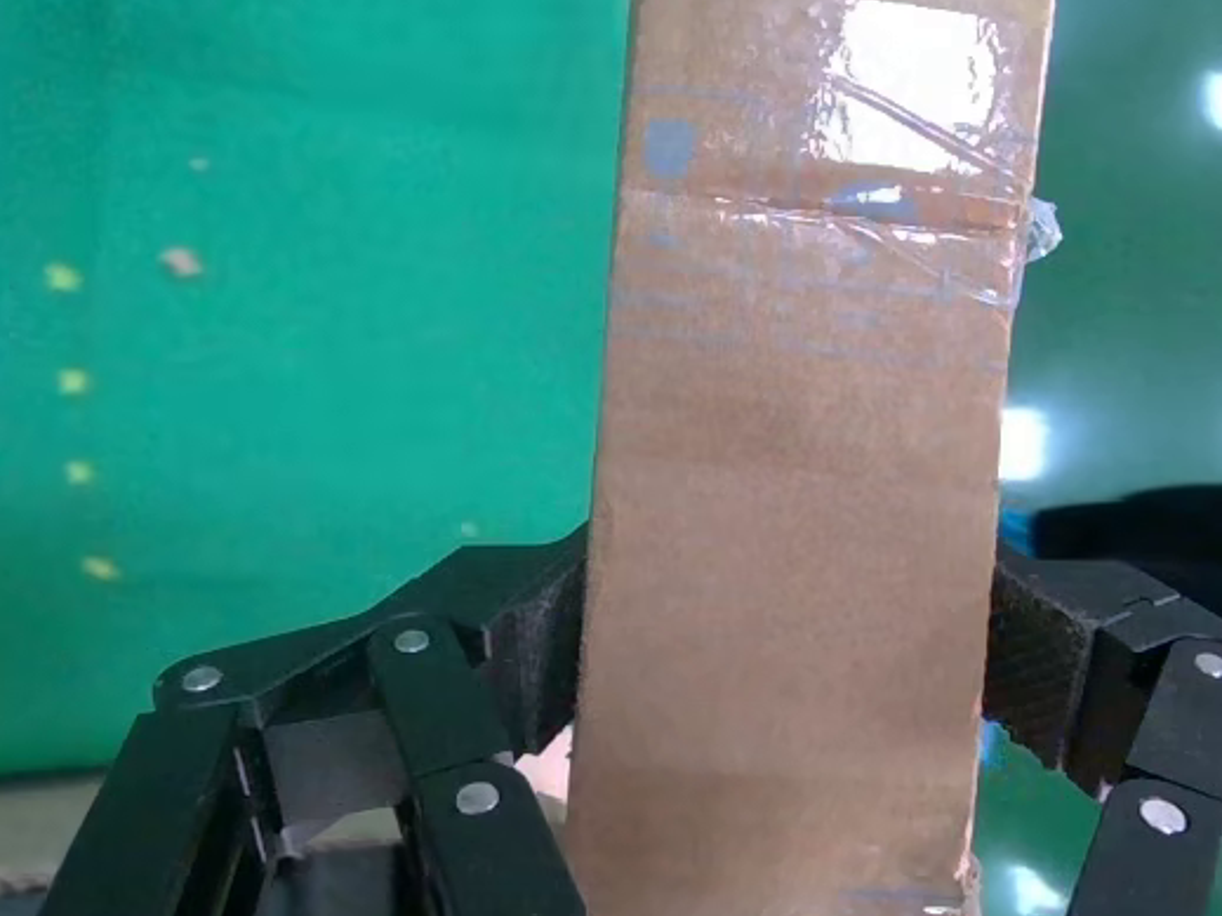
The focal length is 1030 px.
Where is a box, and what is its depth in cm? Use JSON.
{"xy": [841, 36], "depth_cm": 12.2}
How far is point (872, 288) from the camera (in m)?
0.125
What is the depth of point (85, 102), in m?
0.526
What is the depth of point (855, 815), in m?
0.130
